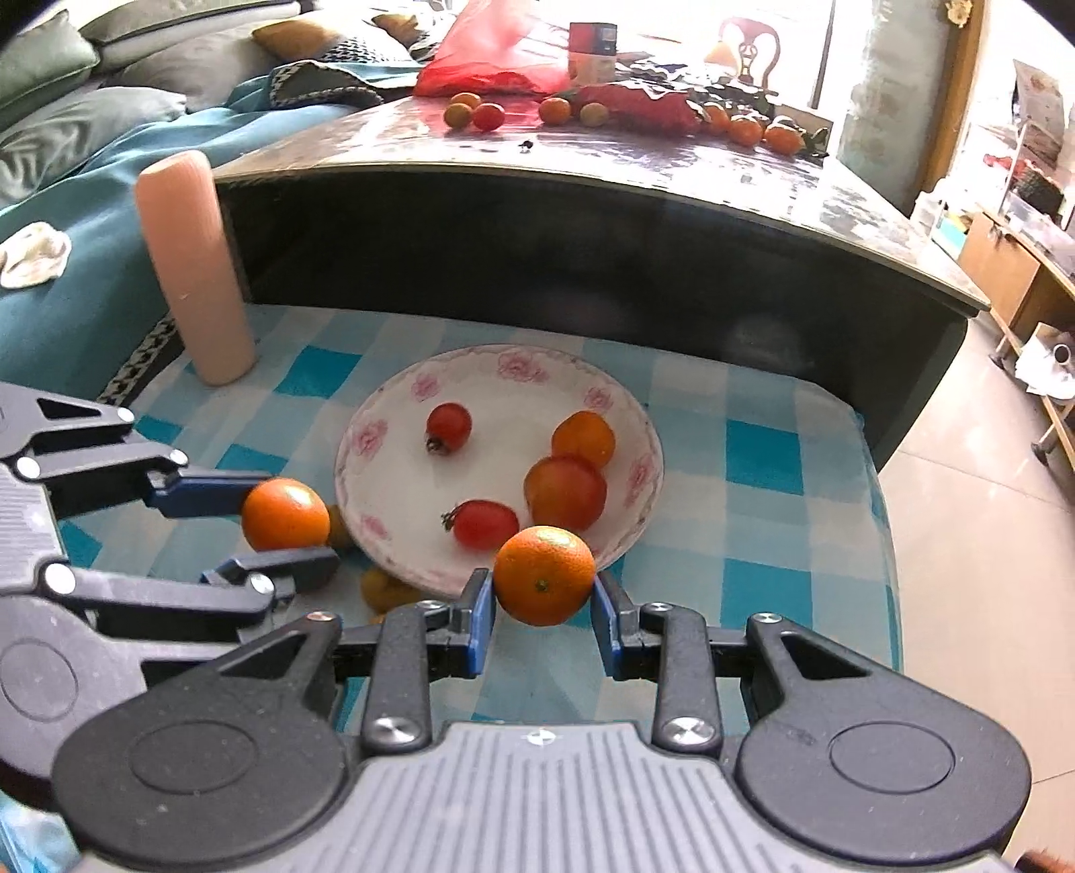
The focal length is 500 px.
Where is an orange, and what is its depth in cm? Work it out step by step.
Position in the image: (543, 571)
Endpoints: (528, 624), (557, 528)
Size in pixels = sqrt((557 - 528)**2 + (624 - 528)**2) = 100 px
Real size ~ 2.8 cm
Depth = focal length * real size / size in pixels = 500 * 2.8 / 100 = 14.0 cm
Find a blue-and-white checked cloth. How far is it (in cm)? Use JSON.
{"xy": [770, 516], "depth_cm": 28.3}
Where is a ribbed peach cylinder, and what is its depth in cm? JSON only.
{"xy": [177, 204], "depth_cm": 22.9}
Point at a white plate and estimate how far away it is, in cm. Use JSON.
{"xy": [394, 489], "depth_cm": 28.1}
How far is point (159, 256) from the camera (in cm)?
24.9
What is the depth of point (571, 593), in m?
0.133
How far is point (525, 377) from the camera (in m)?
0.330
